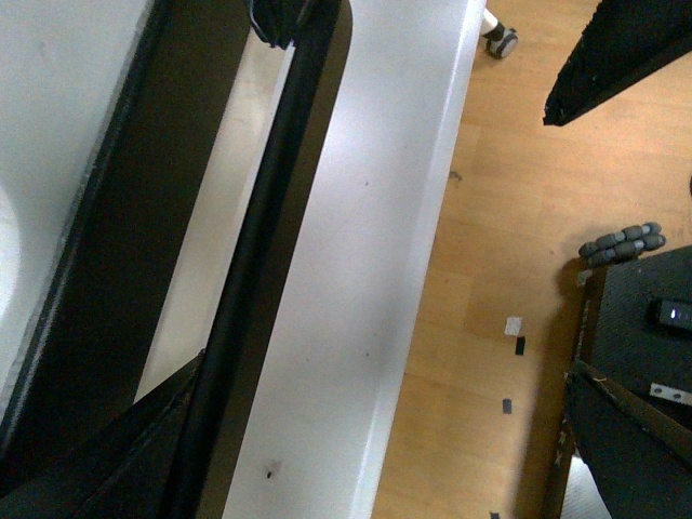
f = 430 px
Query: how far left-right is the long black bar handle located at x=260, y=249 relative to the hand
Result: 2.5 cm left
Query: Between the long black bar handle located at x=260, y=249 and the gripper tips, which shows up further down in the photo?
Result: the gripper tips
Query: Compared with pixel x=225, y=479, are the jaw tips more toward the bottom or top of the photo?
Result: top
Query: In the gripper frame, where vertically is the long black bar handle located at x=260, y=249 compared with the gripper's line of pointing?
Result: 3.2 cm up
